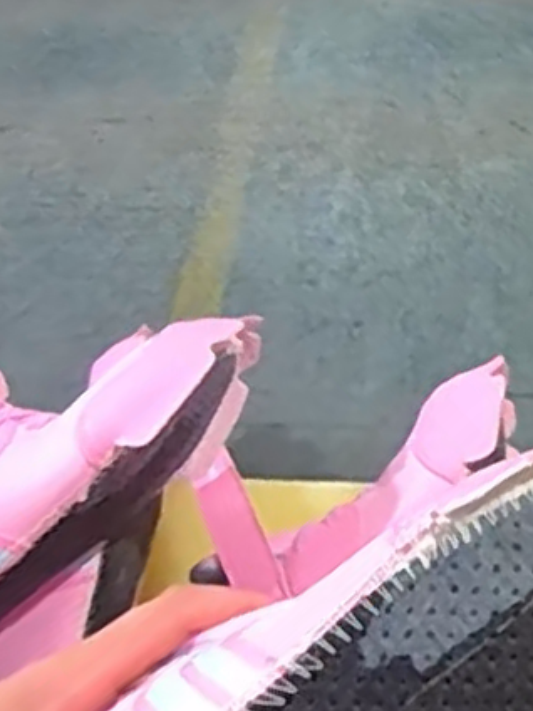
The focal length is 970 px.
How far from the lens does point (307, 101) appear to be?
2.865ft

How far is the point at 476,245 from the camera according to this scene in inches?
29.05

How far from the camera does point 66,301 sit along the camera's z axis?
2.557 feet

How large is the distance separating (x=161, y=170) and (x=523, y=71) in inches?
13.34

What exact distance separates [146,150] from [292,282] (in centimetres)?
21.8

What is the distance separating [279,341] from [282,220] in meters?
0.119

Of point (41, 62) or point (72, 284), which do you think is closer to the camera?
point (72, 284)

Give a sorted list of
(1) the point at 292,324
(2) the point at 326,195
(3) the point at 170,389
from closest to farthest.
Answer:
(3) the point at 170,389, (1) the point at 292,324, (2) the point at 326,195

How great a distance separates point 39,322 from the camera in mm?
770

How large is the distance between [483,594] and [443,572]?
1.2cm

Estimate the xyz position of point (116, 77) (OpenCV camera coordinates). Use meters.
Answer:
(-0.148, -0.273, 0.949)

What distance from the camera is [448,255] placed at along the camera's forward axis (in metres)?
0.736

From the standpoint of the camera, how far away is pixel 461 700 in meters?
0.262

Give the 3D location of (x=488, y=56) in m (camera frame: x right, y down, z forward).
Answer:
(0.206, -0.278, 0.864)

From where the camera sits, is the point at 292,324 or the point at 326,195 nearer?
the point at 292,324

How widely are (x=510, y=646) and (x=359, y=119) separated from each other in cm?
66.2

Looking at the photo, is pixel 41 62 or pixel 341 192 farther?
pixel 41 62

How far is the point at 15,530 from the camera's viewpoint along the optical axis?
0.423m

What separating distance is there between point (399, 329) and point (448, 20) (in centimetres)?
38.3

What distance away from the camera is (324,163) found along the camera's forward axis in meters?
0.825

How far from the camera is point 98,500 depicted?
44.0 centimetres

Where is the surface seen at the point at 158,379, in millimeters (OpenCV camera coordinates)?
(-46, 9, 433)

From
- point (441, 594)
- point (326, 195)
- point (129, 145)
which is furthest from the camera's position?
point (129, 145)
